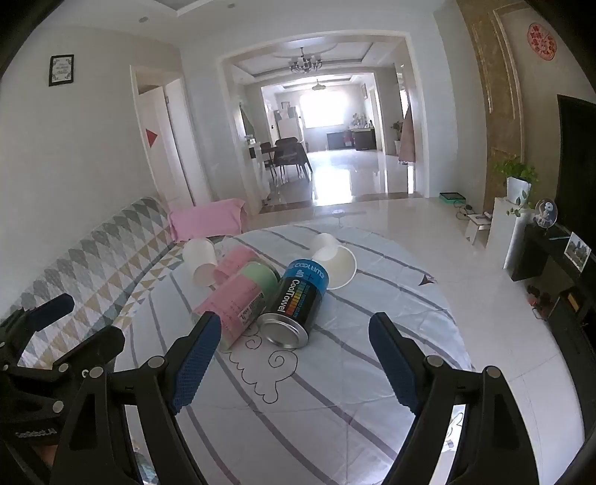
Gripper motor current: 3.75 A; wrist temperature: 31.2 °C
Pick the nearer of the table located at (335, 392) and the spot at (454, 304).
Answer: the table located at (335, 392)
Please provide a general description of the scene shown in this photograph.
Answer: The photograph shows a bright home interior, with several items lying on a cloth-covered surface in front of a pair of gripper jaws. A sofa with a geometric pattern stands along the left wall, and a dark cabinet stands on the right. Beyond a wide archway, a dining area with dark chairs leads towards a brightly lit window.
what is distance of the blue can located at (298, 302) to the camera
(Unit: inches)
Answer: 10 inches
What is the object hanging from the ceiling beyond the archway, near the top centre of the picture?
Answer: It is a chandelier.
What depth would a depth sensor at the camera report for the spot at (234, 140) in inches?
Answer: 92 inches
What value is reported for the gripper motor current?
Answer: 3.75 A
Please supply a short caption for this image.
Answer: Robot gripper facing a tabletop in a home
